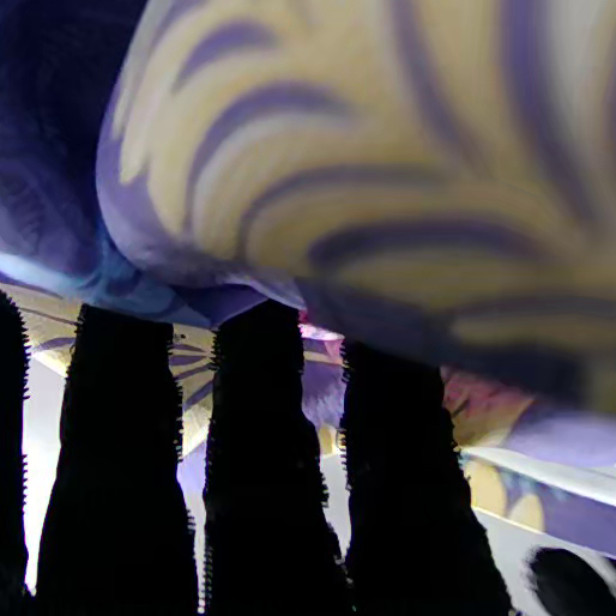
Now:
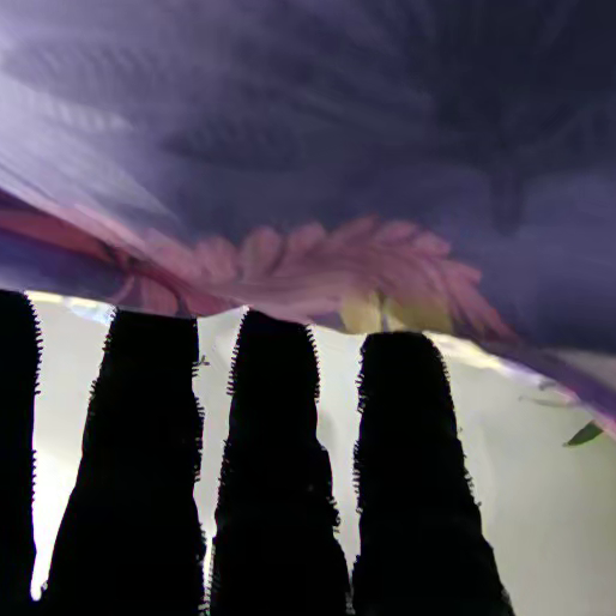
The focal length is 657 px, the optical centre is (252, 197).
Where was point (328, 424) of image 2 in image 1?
hidden
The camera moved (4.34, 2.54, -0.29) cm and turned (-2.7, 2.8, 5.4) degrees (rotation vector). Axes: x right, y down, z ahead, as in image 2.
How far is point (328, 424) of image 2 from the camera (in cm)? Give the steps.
Same point in image 1: hidden, so can't triangulate
Depth by eye ≈ 85.9 cm
